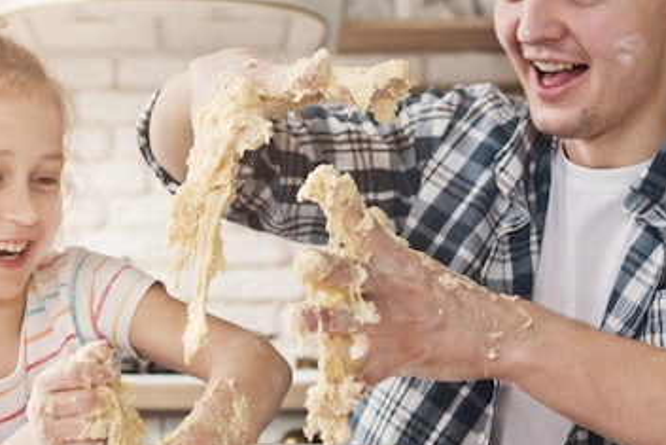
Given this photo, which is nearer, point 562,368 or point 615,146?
point 562,368

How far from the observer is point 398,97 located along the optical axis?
125 centimetres

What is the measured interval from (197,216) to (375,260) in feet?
0.64

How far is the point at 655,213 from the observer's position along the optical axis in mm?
1641

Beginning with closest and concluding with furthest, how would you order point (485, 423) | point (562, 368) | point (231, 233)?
point (562, 368)
point (485, 423)
point (231, 233)

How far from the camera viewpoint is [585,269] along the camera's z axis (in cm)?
173

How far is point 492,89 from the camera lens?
6.26 ft

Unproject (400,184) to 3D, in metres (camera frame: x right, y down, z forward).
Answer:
(0.08, -0.05, 1.83)

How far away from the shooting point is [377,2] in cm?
354

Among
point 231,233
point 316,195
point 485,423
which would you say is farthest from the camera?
point 231,233

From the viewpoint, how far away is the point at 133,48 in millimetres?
3620

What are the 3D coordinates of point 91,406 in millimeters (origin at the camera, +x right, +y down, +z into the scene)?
(-186, 141, 1105)

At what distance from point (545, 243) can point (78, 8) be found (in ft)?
5.55

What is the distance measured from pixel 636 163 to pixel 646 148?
0.07 feet

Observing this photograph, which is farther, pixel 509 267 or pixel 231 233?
pixel 231 233

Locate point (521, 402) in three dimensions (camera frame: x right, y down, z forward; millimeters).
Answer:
(213, 204, 1650)

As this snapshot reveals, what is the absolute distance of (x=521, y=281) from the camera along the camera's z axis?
172 centimetres

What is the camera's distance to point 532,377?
1.29 metres

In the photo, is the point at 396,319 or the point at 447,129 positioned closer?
the point at 396,319

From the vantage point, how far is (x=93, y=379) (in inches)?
43.9

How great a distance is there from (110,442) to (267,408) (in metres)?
0.31

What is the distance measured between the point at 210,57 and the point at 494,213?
16.4 inches

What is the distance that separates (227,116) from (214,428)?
26 cm
